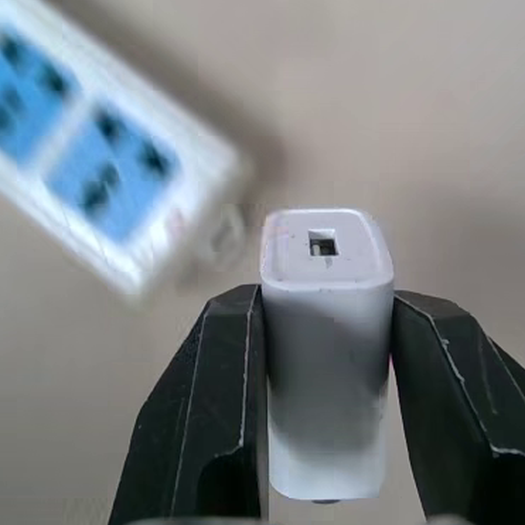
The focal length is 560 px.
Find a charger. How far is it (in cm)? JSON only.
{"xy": [327, 273], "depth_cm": 9.0}
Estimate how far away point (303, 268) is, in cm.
9.2
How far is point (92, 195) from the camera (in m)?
0.175
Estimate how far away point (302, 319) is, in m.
0.089
